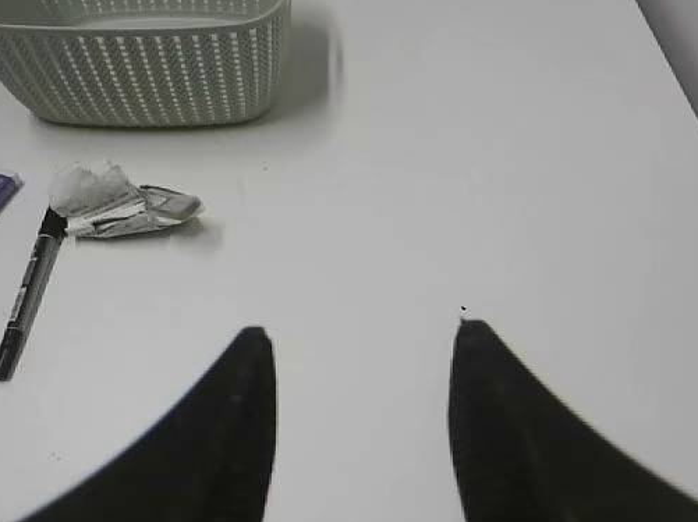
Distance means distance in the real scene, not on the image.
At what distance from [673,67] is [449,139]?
21.7cm

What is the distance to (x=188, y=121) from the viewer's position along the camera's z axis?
45.9 cm

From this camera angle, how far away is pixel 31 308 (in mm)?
385

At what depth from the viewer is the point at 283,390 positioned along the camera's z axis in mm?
355

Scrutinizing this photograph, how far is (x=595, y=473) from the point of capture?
0.075m

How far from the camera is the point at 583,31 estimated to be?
526 millimetres

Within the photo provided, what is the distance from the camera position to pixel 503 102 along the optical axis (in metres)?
0.479

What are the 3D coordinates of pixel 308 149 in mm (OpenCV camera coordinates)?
(-27, -75, 457)

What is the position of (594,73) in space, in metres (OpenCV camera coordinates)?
(0.181, -0.139, 0.496)

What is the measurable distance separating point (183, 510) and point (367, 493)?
27.0cm

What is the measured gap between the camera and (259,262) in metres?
0.402

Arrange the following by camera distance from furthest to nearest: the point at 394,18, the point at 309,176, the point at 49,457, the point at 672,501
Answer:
the point at 394,18 → the point at 309,176 → the point at 49,457 → the point at 672,501

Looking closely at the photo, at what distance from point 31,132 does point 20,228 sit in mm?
85

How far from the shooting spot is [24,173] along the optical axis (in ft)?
1.469

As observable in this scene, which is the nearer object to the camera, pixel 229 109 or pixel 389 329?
pixel 389 329

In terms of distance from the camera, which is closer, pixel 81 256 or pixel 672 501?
pixel 672 501

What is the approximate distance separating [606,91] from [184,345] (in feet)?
1.116
